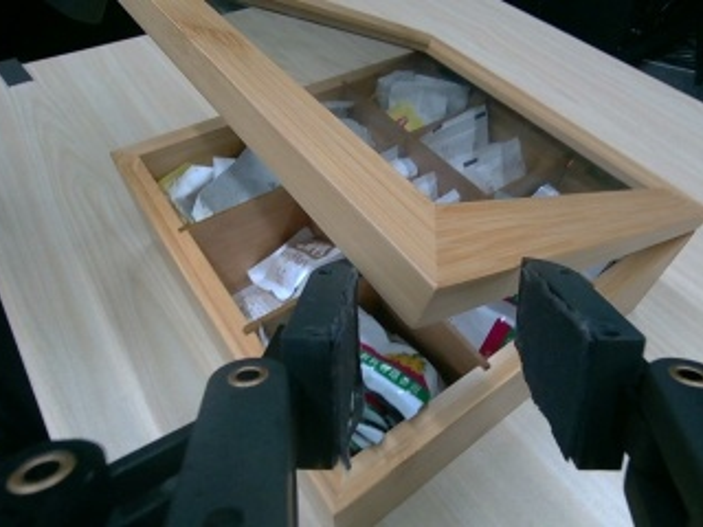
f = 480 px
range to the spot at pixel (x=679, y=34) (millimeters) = 1672
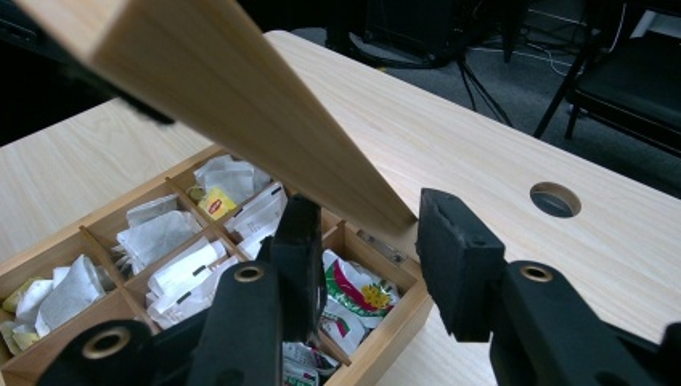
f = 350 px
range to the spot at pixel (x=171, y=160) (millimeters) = 418
